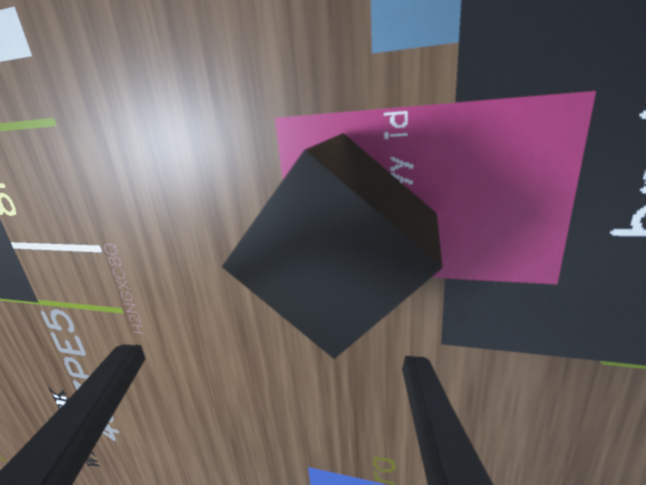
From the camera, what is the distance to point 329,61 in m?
0.09

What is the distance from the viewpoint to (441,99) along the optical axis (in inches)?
3.33

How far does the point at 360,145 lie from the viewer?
0.09 meters

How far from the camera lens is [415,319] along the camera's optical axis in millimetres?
111

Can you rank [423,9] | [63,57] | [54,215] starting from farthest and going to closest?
[54,215] → [63,57] → [423,9]

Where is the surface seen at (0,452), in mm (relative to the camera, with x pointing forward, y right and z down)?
(244, -234, 152)

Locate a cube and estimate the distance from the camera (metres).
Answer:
[337, 245], 0.069 metres

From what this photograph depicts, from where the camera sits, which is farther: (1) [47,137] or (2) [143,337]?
(2) [143,337]

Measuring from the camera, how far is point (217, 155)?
10.7cm

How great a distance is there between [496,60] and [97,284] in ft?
0.54

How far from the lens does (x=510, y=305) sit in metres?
0.10

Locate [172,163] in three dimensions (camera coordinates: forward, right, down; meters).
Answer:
(0.113, -0.050, -0.026)

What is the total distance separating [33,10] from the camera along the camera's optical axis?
105 millimetres

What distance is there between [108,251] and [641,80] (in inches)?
6.83

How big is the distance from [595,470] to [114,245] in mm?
193

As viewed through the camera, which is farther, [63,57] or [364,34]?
[63,57]

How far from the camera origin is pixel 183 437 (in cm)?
17.4

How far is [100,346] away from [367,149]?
15.7 cm
